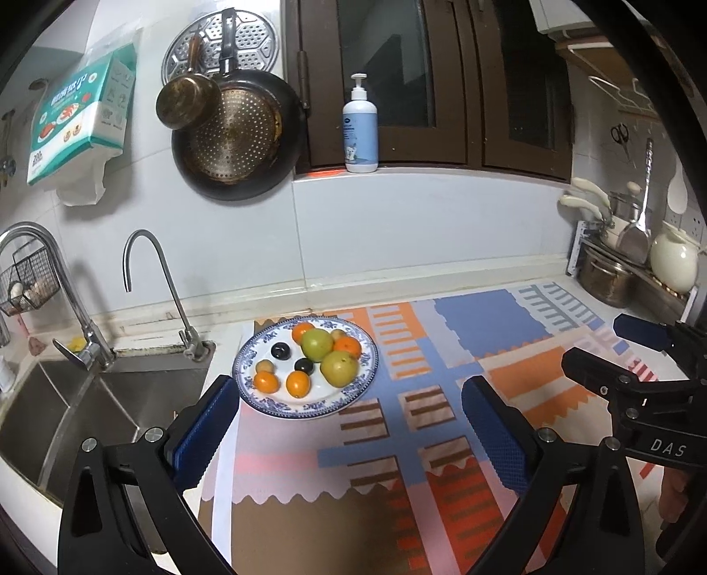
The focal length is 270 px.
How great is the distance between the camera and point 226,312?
0.50 meters

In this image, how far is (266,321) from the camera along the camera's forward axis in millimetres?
491

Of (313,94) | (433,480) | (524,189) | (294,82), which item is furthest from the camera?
(524,189)

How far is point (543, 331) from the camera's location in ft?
1.36

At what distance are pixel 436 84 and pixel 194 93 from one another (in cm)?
45.3

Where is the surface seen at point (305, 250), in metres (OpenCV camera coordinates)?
(-0.082, -0.091, 0.484)

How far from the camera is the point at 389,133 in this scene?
1.498 feet

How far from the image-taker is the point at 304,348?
15.11 inches

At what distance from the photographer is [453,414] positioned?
0.994ft

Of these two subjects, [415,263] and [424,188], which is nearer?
[424,188]

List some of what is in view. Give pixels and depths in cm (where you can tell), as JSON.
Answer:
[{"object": "steel sink", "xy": [66, 411]}, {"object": "blue-and-white patterned plate", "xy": [363, 384], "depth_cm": 34.6}, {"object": "soap bottle", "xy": [360, 128], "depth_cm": 39.2}]

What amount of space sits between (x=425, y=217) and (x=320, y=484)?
0.46 meters

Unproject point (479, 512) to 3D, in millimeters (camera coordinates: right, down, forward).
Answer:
(129, 212, 188)

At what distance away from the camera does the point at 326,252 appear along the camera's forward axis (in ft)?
1.62

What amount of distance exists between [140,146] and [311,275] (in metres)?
0.42

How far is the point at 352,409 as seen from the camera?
326 millimetres

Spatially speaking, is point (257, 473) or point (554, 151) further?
point (554, 151)

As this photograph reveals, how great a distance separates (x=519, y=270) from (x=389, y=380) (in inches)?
17.73
